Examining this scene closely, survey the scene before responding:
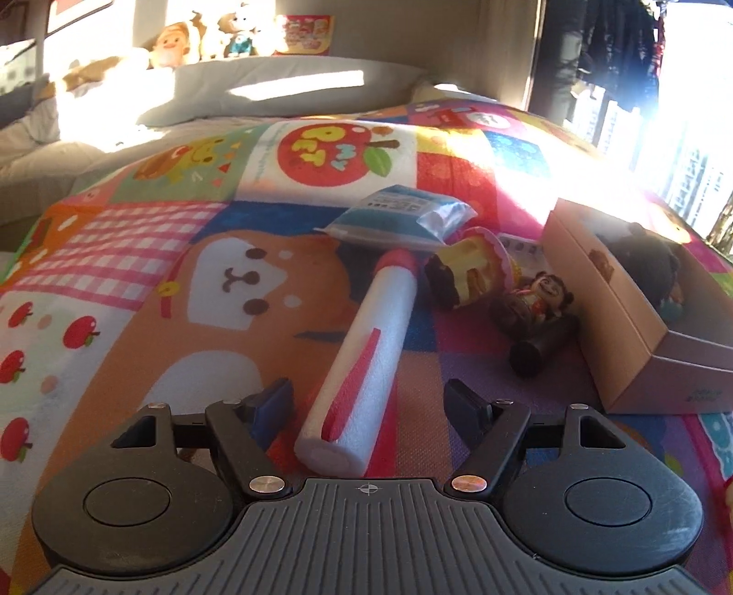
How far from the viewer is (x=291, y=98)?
1.155 meters

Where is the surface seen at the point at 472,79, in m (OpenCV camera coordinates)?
(0.428, -0.910, 1.134)

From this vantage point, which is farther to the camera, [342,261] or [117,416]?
[342,261]

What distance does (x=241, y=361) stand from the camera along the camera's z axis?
17.9cm

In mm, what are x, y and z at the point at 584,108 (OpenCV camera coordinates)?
(2332, -2086, 2697)

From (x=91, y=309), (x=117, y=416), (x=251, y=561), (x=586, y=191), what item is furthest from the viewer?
(x=586, y=191)

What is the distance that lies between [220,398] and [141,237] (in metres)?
0.204

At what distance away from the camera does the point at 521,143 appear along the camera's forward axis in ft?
1.406

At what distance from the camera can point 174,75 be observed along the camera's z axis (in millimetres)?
1086

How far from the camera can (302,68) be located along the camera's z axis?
1120 mm

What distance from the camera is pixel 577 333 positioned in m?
0.221

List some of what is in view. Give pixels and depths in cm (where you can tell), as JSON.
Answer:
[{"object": "white foam roll", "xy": [367, 366]}, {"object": "dark cylinder", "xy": [541, 348], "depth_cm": 18.5}, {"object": "small figurine", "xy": [541, 293], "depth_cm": 21.9}, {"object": "blue tissue packet", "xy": [399, 215], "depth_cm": 24.9}, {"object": "box", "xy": [609, 293], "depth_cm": 18.8}]

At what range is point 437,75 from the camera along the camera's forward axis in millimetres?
1123

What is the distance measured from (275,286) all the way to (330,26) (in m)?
1.507

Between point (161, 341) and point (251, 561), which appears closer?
point (251, 561)

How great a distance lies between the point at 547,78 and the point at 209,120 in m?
1.356

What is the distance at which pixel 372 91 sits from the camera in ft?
3.789

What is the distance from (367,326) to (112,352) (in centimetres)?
15.7
